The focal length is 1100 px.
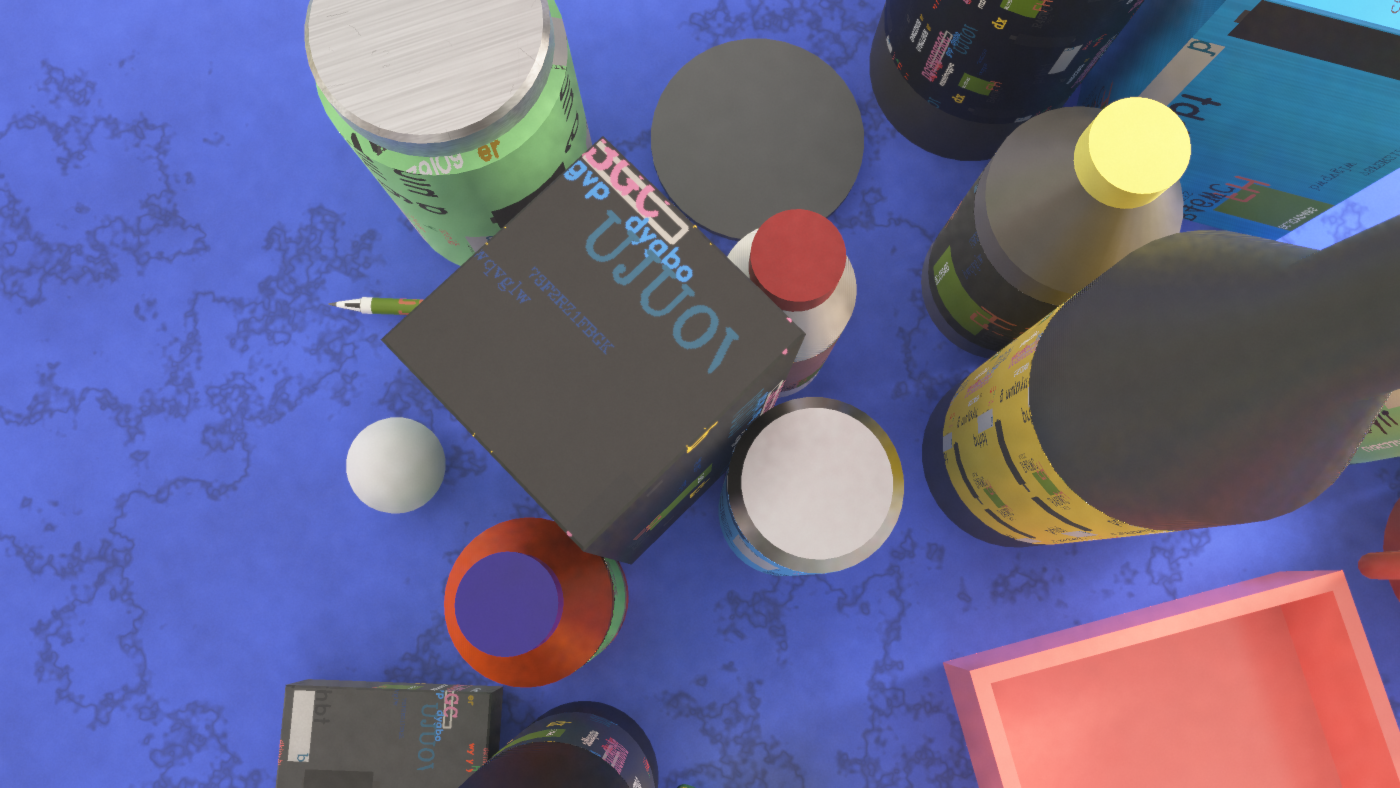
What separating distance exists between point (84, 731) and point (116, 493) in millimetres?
96

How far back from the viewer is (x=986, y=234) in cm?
37.4

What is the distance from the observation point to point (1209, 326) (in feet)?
0.787

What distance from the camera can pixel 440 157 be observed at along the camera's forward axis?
351 millimetres

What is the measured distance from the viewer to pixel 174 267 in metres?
0.474

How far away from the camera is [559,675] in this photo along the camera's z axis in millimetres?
352

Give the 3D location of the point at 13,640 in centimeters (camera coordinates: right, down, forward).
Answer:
(-28.0, 10.0, 44.7)

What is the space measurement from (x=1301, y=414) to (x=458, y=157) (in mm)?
250

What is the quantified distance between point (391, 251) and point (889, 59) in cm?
22.6

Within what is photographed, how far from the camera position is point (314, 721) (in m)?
0.417

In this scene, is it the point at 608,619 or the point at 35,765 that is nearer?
the point at 608,619

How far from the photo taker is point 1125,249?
1.150 ft

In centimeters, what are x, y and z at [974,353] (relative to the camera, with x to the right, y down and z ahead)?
(11.7, -1.7, 46.7)

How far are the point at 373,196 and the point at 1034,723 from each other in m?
0.355

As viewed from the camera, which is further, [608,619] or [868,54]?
[868,54]

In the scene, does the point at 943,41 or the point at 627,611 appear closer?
the point at 943,41

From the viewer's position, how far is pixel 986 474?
0.372 metres
